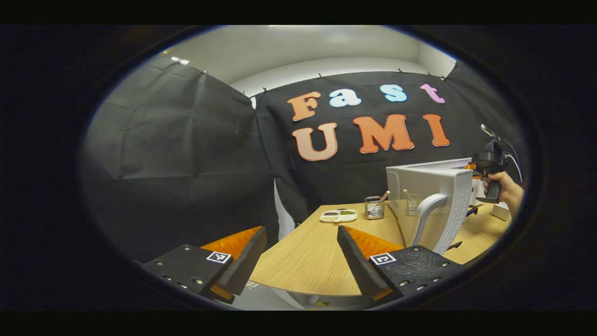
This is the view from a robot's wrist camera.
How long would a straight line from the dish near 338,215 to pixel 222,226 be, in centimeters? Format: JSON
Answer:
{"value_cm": 59.7}
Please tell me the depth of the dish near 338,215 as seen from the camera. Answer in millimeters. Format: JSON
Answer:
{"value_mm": 626}
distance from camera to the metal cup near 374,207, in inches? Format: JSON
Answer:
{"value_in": 21.4}
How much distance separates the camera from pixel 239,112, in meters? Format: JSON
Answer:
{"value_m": 1.134}
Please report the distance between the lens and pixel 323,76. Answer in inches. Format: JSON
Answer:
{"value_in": 44.9}
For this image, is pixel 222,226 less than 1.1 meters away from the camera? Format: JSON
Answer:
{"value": true}
